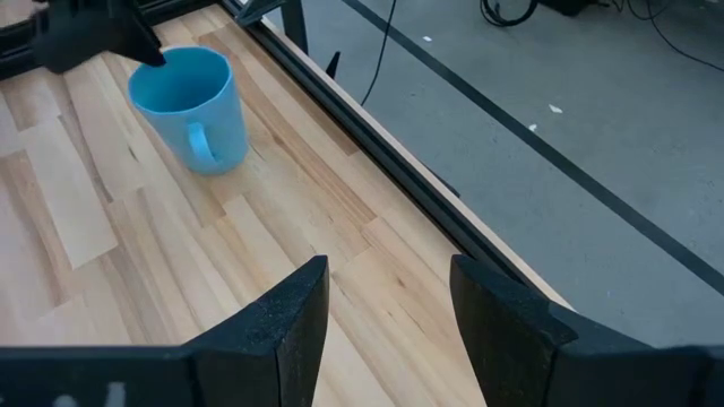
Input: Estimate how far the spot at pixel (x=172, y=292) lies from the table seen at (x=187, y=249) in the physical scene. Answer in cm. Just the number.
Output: 4.1
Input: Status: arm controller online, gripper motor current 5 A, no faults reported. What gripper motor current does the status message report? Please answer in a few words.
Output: 5 A
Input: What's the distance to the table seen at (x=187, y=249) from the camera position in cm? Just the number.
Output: 34.2
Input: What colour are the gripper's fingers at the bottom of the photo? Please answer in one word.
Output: Black
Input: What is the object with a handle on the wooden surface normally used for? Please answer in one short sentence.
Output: It is normally used for drinking beverages.
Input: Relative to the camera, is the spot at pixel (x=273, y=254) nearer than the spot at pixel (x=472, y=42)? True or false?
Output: True.
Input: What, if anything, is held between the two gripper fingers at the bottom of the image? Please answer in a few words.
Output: Nothing; the gripper is empty.
